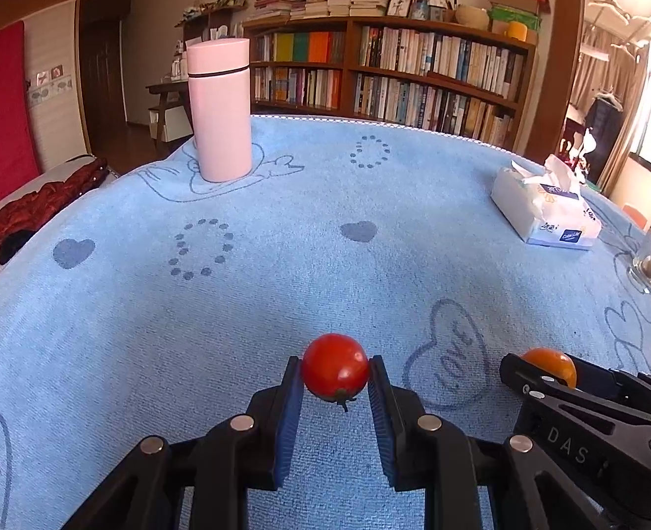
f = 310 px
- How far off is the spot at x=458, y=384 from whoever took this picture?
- about 15.4 cm
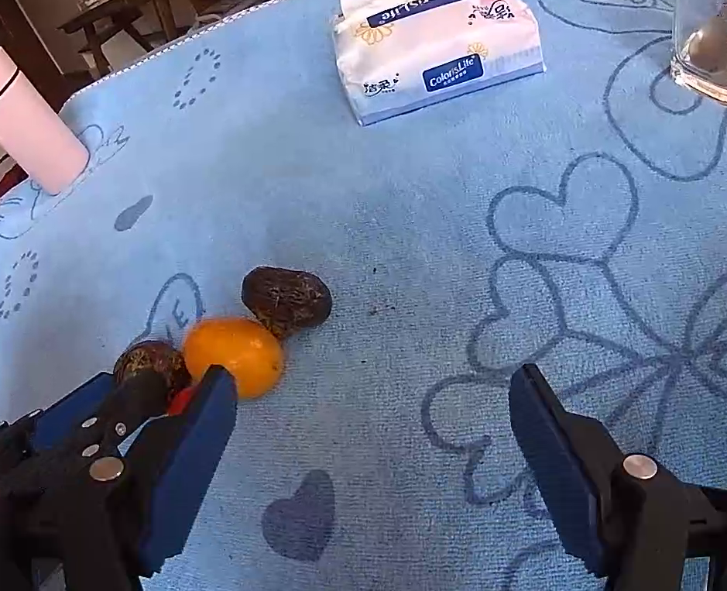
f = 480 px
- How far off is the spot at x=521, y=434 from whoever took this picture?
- about 10.8 cm
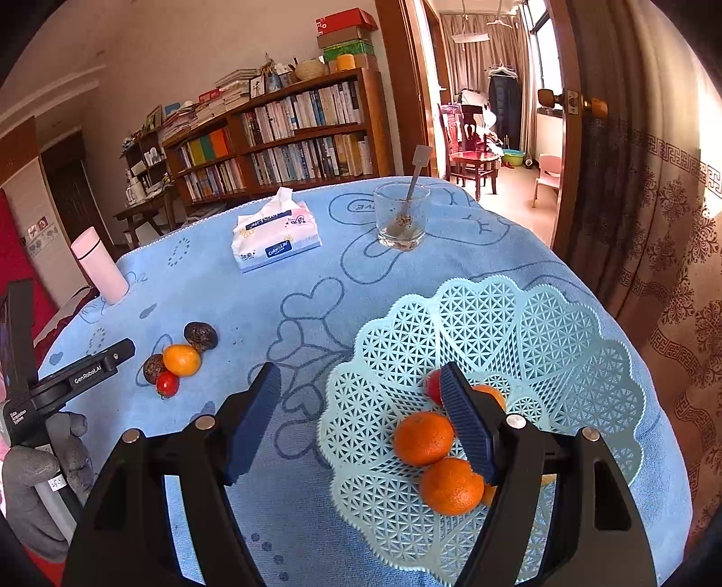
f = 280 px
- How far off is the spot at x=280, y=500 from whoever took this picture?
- about 15.3 cm
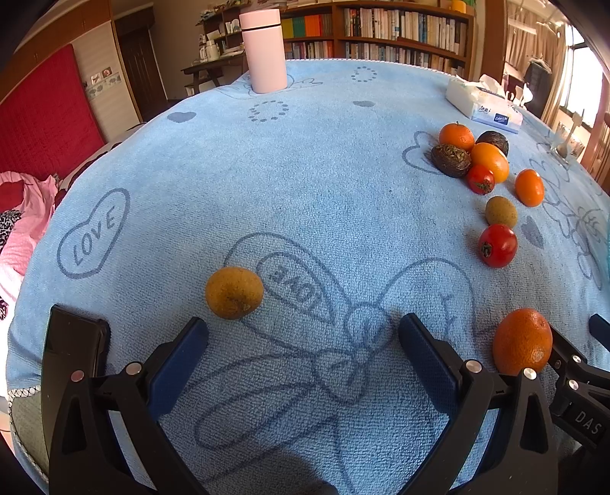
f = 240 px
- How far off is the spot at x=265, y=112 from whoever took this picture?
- about 24.0 cm
